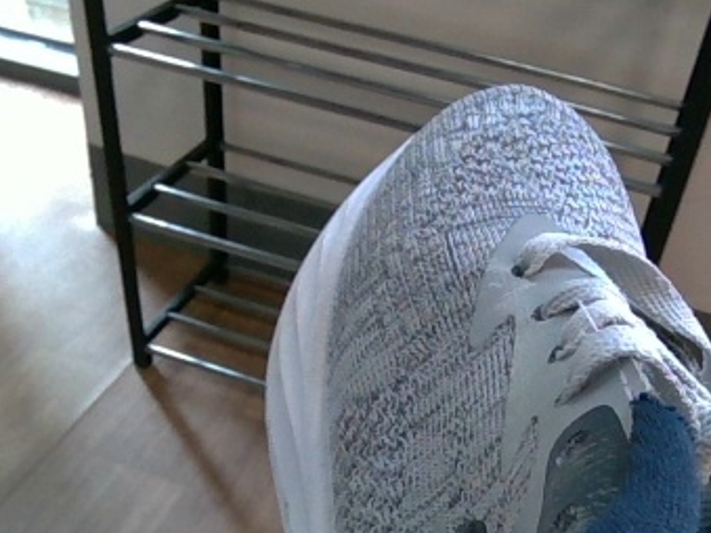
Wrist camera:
The spot at pixel (183,17) and the spot at pixel (152,494): distance?
(a) 72.0 centimetres
(b) 31.8 centimetres
(c) 47.8 centimetres
Answer:
(c) 47.8 centimetres
What distance separates the spot at pixel (152,494) from the camera?
(a) 115.5 centimetres
(b) 80.1 centimetres
(c) 55.5 centimetres
(d) 38.5 centimetres
Answer:
(b) 80.1 centimetres
Compared to the spot at pixel (399,479), how much farther from the lens is the spot at pixel (439,175)?
(a) 6.5 centimetres
(b) 4.2 centimetres
(c) 10.1 centimetres
Answer:
(b) 4.2 centimetres
